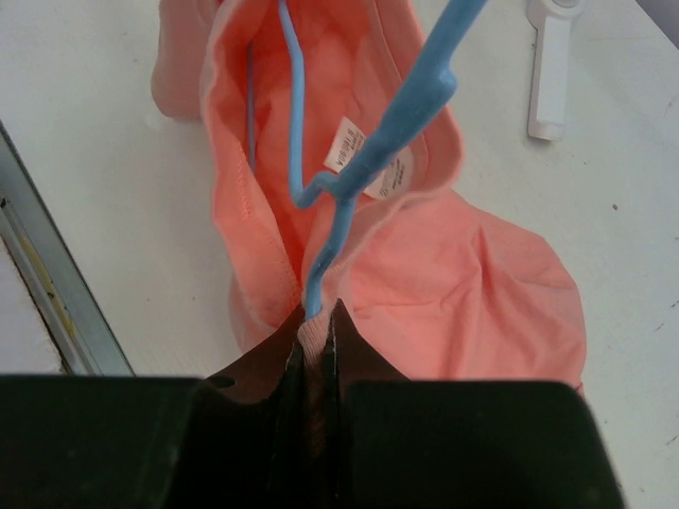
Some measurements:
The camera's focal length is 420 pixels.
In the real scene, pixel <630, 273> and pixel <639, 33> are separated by 30.8 cm, point to point.
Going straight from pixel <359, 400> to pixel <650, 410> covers 47.0 cm.
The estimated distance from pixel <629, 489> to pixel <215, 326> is 39.0 cm.
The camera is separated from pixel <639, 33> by 50.0 cm.
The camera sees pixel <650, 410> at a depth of 38.3 cm.
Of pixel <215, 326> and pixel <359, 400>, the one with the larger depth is pixel <215, 326>.
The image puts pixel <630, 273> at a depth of 41.6 cm.
